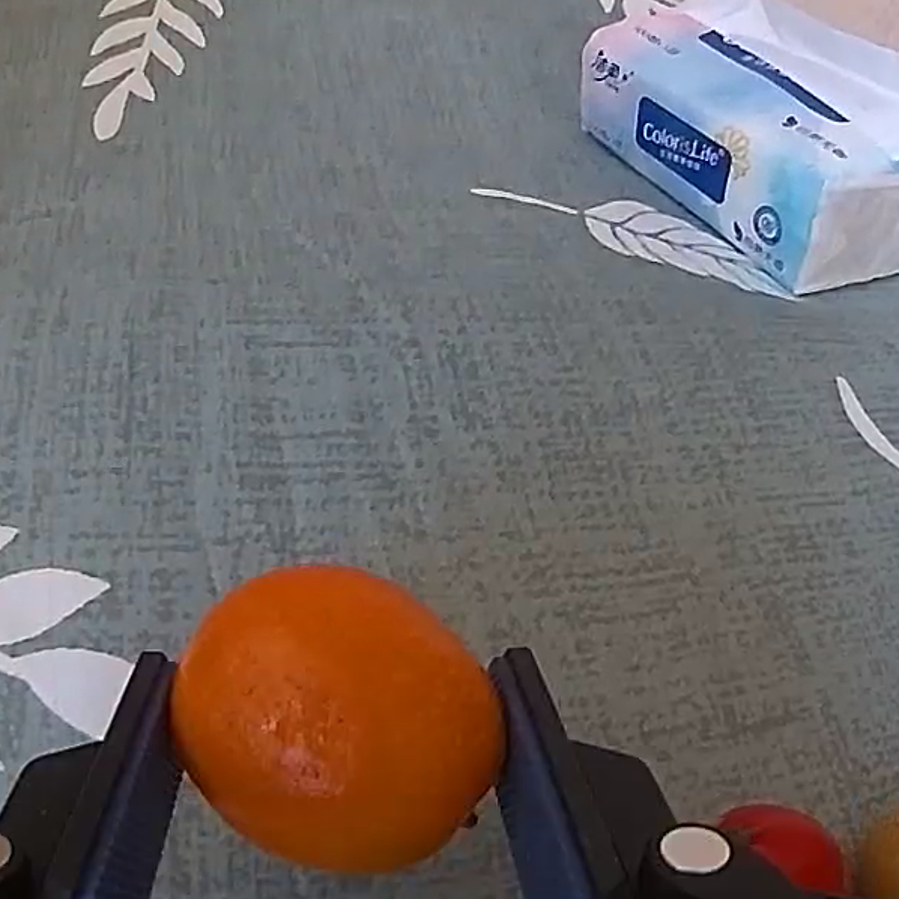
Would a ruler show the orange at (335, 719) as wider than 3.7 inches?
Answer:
No
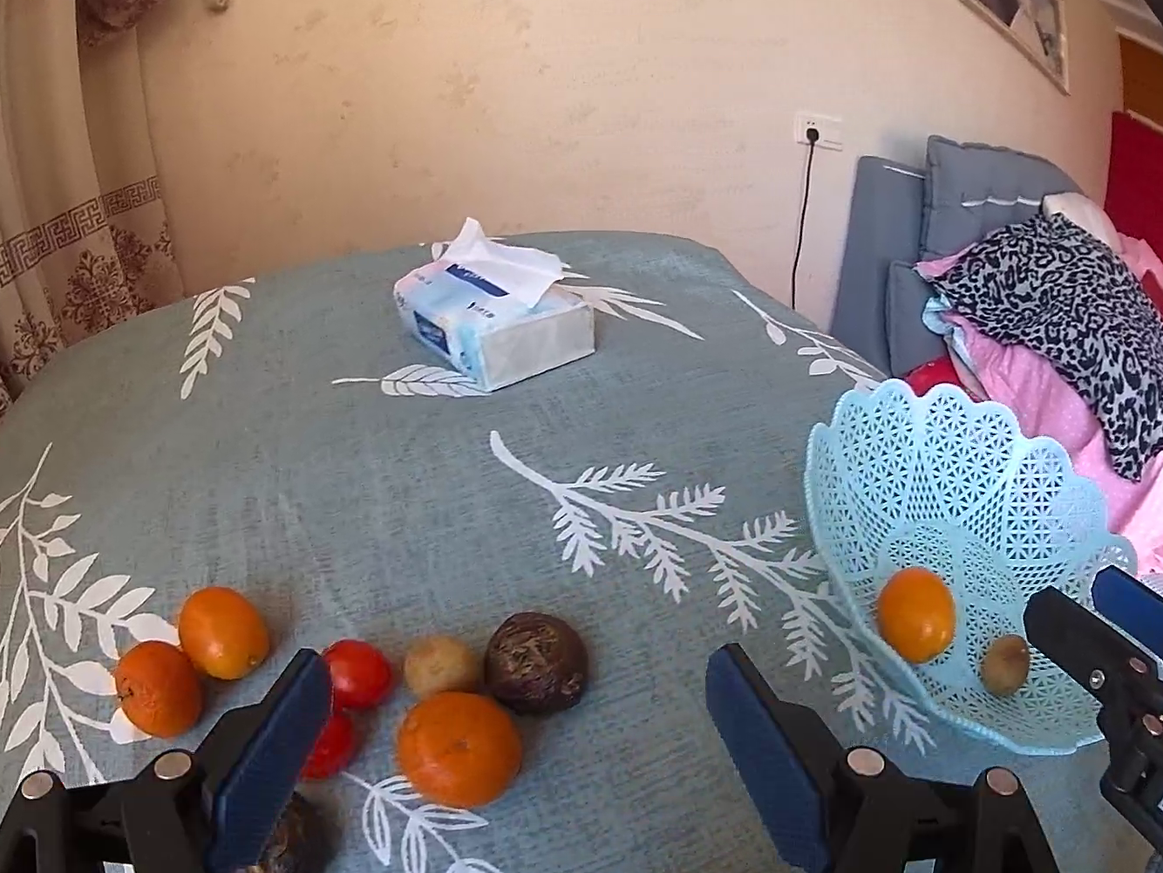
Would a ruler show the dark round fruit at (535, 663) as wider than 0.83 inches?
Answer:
Yes
